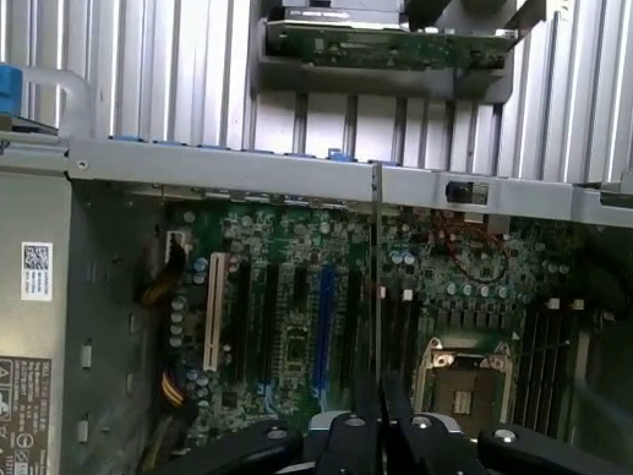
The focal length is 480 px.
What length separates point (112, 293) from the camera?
0.267 m

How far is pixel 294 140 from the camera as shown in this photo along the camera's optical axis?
14.86 inches

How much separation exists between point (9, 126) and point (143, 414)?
21.9cm

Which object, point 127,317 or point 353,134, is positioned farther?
point 353,134

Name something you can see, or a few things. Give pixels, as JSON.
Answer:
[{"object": "ram", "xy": [377, 304]}]

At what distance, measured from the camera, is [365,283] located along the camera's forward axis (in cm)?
36.6

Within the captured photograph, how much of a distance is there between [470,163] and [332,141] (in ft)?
0.372

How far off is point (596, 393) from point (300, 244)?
0.254m

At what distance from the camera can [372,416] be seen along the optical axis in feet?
0.365

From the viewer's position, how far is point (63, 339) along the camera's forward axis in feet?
0.700

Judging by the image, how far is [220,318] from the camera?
35.9cm

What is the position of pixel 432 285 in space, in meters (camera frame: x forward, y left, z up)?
(0.367, -0.089, -0.037)

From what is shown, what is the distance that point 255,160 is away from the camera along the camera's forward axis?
8.14 inches

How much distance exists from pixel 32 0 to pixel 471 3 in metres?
0.327

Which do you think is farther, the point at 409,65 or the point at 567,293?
the point at 567,293

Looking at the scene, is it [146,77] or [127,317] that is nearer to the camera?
[127,317]

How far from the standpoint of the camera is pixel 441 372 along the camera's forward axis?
371 mm

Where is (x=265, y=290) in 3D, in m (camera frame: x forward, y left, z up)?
(0.361, 0.038, -0.040)
